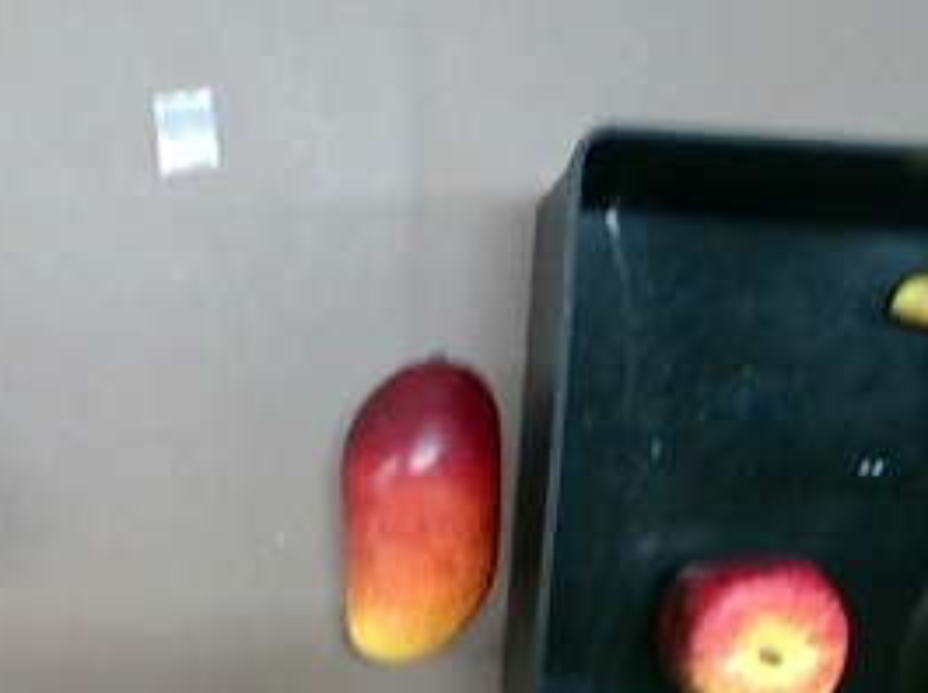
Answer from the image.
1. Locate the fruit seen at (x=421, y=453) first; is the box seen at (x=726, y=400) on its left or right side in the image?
right
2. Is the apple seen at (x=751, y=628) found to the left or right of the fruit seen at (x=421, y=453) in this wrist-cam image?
right
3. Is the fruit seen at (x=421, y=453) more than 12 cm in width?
nope
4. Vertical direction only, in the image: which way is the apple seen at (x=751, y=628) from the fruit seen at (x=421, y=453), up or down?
down
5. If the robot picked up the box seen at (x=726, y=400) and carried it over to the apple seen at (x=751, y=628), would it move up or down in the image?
down
